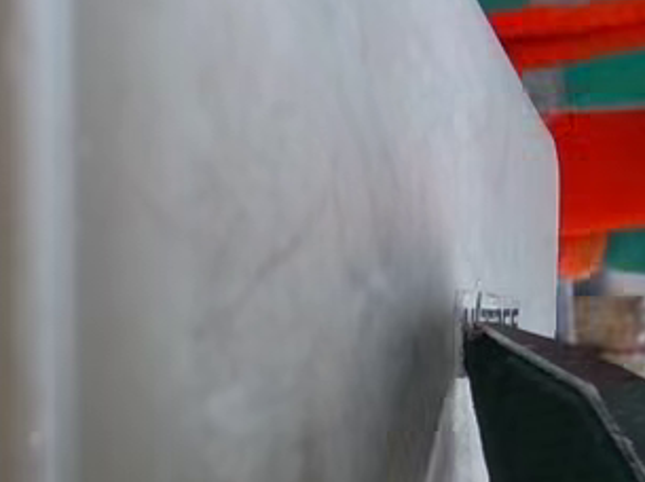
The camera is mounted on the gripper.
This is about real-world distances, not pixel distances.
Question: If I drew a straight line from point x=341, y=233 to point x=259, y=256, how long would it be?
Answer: 1.5 cm

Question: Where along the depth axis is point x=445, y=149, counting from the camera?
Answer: 11.2 cm

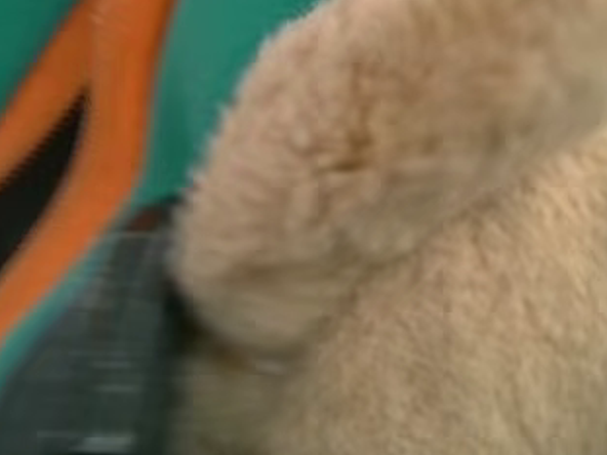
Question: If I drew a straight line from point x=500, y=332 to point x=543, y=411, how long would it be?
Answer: 0.8 cm

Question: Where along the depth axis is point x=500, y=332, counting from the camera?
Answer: 6.8 cm

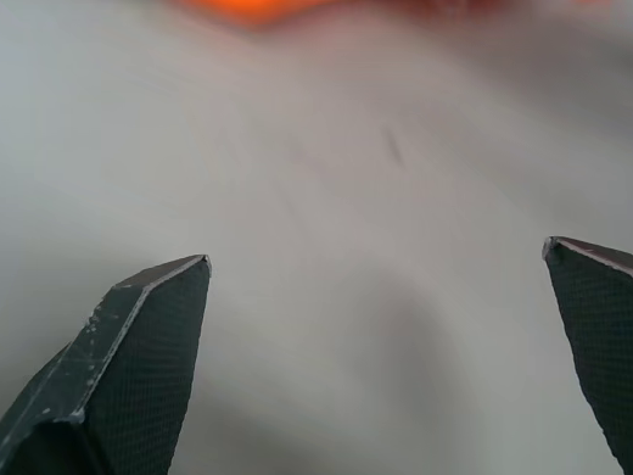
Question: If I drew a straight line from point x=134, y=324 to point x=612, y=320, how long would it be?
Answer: 7.4 cm

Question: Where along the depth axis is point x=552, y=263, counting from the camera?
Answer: 9.9 cm

